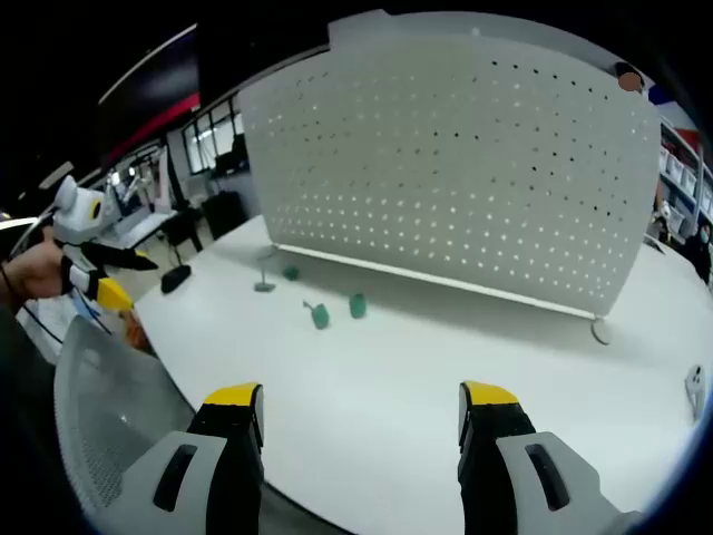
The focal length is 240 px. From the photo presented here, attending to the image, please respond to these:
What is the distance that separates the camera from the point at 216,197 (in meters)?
2.217

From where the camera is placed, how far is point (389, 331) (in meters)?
0.306

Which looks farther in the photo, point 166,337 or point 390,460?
point 166,337

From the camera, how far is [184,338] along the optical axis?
31.3 centimetres

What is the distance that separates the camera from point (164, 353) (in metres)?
0.283

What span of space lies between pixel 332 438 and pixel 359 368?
0.300ft

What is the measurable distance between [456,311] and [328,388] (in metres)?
0.205

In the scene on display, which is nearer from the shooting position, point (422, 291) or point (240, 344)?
point (240, 344)

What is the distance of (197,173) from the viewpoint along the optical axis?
155.79 inches

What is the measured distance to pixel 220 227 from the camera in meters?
2.383

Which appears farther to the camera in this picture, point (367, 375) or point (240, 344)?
point (240, 344)

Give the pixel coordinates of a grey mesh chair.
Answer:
(100, 412)

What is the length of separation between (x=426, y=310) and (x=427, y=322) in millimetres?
24

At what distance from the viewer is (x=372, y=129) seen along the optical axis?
0.280m

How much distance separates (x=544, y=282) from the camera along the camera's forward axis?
279 mm

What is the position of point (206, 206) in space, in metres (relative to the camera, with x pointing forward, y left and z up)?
(2.290, 1.832, 0.824)

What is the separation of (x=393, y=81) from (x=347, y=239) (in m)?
0.273

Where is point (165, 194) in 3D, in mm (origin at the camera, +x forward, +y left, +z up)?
(595, 704, 294)

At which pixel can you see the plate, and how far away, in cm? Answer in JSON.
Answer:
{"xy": [468, 156], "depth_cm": 24.4}

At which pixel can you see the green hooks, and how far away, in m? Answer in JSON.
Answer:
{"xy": [358, 307], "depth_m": 0.336}
